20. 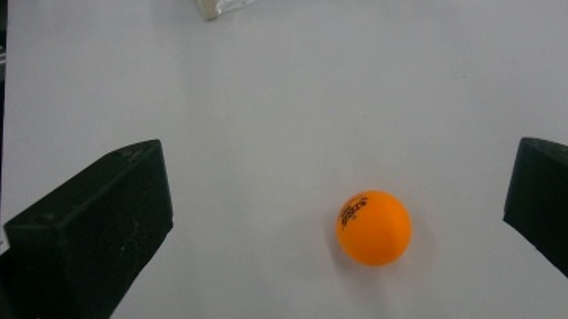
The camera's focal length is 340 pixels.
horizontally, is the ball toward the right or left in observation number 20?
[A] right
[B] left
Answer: A
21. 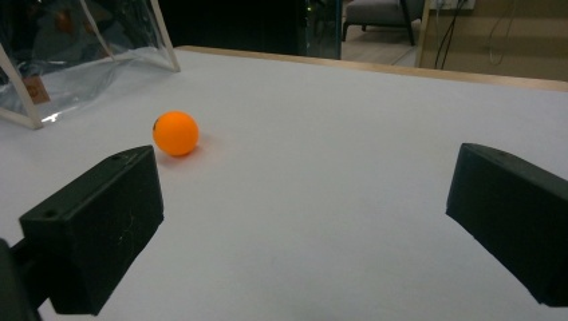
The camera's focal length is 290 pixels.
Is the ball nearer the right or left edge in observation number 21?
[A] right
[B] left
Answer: B
